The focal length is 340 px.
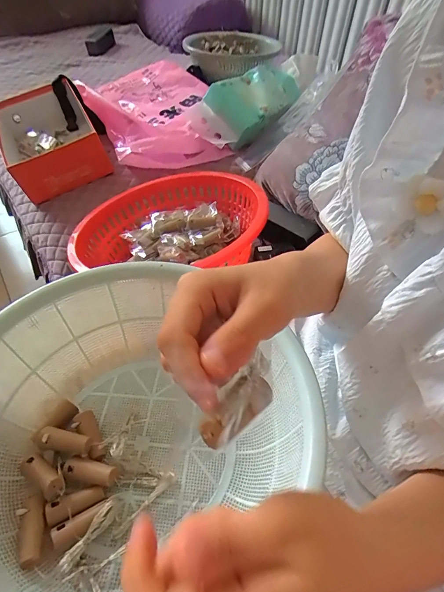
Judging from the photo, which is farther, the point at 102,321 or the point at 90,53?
the point at 90,53

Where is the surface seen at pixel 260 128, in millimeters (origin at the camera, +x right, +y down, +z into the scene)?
(92, -395, 809)

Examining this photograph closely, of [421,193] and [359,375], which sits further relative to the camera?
[359,375]

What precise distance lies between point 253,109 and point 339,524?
32.39 inches

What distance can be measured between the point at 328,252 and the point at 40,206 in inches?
26.63

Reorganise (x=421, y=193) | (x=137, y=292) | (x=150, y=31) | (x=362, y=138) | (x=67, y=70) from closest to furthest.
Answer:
(x=421, y=193), (x=362, y=138), (x=137, y=292), (x=67, y=70), (x=150, y=31)

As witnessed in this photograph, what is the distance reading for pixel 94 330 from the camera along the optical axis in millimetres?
411

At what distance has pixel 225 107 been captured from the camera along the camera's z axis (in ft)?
2.533

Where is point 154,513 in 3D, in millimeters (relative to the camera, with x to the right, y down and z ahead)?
(-63, 203, 319)

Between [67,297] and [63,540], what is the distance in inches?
8.93

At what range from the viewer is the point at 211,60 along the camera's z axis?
92.5cm

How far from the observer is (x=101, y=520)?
30.4 cm

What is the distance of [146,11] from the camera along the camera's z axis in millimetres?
1186

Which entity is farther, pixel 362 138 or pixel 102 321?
pixel 102 321

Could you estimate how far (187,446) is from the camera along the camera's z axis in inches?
14.29

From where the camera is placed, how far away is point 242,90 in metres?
0.799

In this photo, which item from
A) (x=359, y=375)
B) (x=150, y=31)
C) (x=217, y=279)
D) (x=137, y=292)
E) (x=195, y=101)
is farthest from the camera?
(x=150, y=31)

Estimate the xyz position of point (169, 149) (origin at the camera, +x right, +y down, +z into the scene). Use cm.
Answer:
(-11.4, -31.9, 74.6)

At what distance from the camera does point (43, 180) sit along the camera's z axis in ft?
2.383

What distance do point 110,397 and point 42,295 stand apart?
5.40 inches

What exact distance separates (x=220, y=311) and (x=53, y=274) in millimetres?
604

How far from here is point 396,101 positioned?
24.4cm

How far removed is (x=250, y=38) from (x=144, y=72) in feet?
1.060
